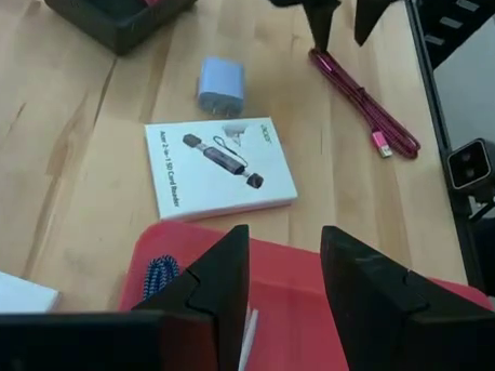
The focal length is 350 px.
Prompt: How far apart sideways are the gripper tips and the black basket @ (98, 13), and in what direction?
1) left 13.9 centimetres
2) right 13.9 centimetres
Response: 1

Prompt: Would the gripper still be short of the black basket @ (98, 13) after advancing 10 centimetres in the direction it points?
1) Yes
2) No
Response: 1

